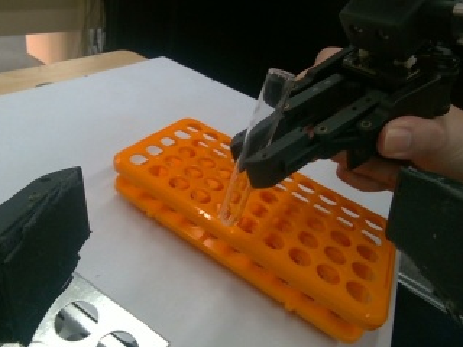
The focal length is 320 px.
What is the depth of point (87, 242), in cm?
26.1
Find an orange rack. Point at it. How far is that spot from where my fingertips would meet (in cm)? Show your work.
Where the fingertips would meet: pixel (231, 179), depth ≈ 11.2 cm
Orange rack: pixel (304, 246), depth ≈ 24.2 cm
Forward = object depth − fingertip depth = 24.2 − 11.2 = 13.0 cm
Right of the fingertips ≈ 6.8 cm
Down from the fingertips ≈ 5.5 cm
Total distance = √(forward² + right² + down²) = √(13.0² + 6.8² + 5.5²) = 15.7 cm
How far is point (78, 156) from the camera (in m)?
0.344
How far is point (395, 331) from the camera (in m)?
0.261
